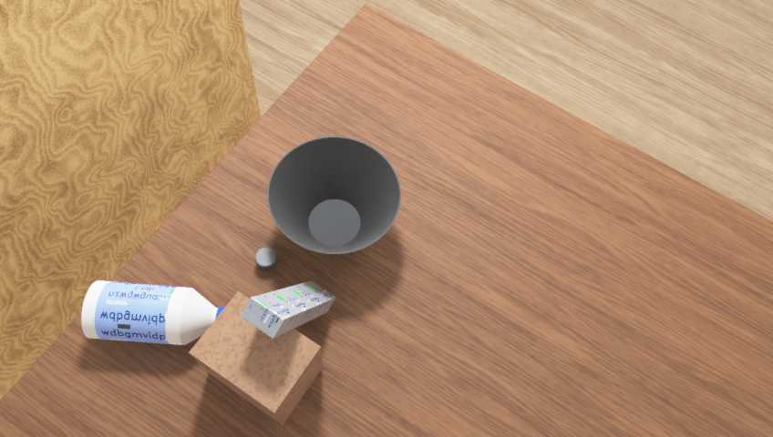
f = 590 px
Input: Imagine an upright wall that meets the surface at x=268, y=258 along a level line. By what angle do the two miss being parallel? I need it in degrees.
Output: 89°
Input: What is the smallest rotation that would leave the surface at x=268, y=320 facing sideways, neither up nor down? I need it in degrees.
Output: 61°
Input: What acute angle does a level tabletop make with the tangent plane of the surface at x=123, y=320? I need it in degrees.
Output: 32°
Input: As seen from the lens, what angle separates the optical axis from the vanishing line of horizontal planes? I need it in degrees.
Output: 64°
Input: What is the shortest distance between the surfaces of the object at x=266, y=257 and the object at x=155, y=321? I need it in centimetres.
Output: 7.0 cm
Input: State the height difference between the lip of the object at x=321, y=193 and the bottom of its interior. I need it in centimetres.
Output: 9.0 cm
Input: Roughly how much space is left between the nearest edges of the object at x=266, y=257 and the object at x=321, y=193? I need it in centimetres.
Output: 4.0 cm
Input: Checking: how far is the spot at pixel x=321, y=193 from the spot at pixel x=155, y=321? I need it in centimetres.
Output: 27.8 cm
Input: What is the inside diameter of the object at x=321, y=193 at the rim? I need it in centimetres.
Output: 16.6 cm
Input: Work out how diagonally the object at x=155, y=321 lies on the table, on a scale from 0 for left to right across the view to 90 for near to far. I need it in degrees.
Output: 3°
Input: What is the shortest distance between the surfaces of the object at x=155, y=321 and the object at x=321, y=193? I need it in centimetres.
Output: 11.3 cm
